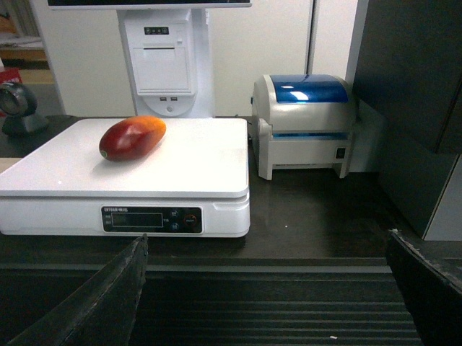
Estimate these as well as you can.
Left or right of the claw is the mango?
From what I can see, left.
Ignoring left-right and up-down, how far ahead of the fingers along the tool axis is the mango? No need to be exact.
Around 31 cm forward.
